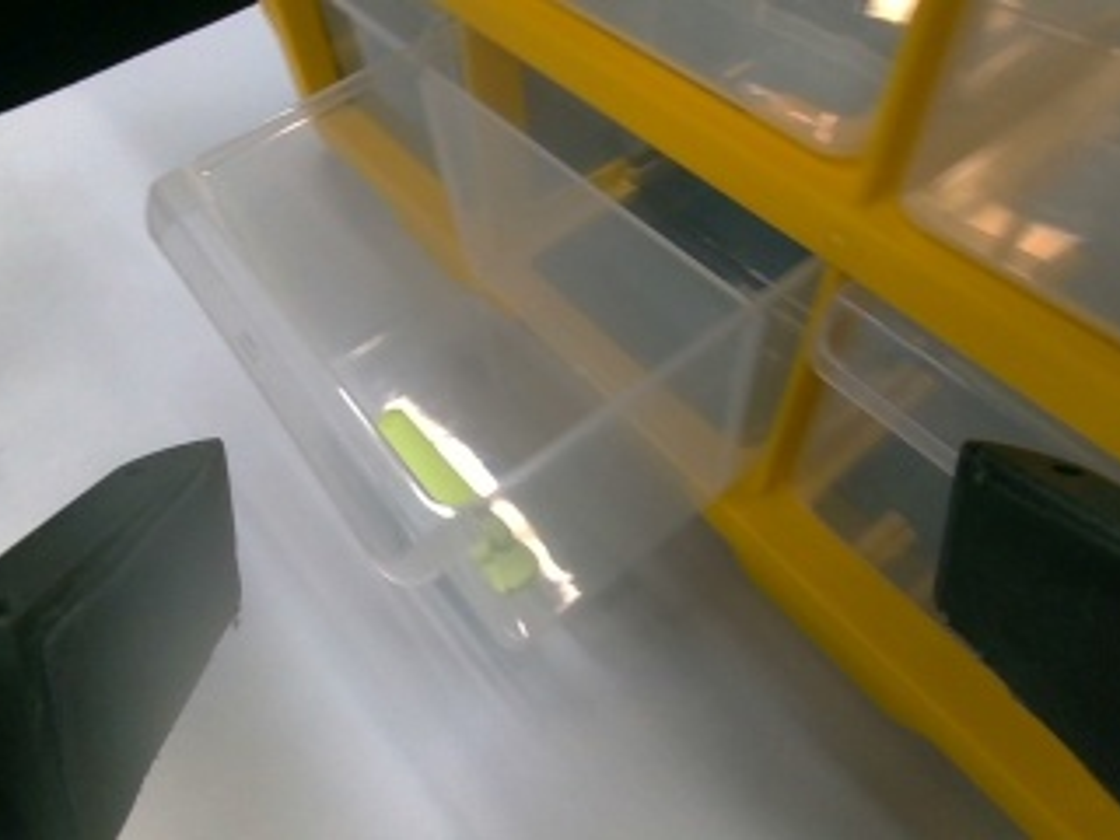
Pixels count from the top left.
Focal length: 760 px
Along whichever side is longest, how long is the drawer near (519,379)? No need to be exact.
about 15cm

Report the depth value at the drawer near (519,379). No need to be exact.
about 26cm

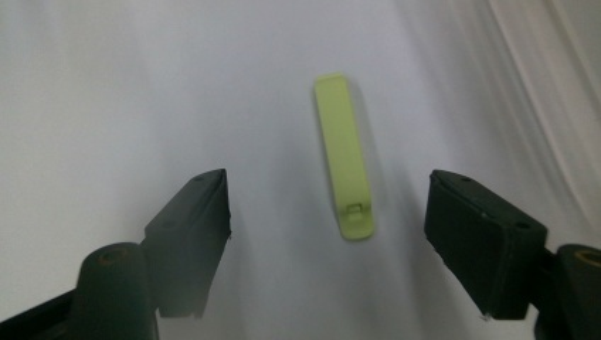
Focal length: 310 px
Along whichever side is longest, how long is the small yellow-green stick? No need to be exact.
about 7cm

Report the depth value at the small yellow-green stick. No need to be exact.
about 12cm

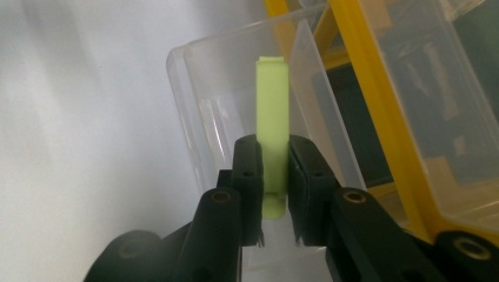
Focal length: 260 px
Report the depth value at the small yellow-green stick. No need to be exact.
about 9cm

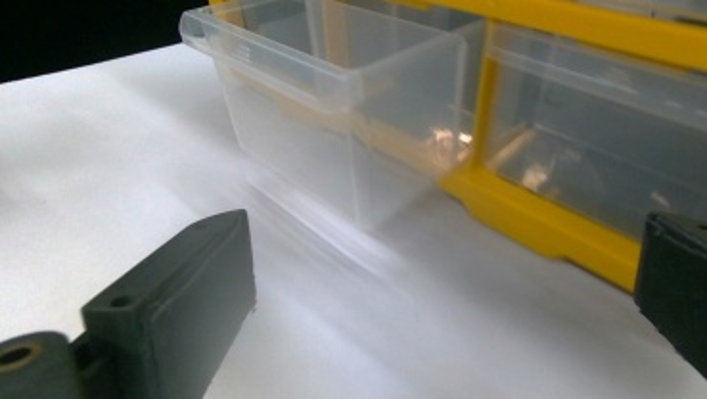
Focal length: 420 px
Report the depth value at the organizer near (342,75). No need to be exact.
about 14cm

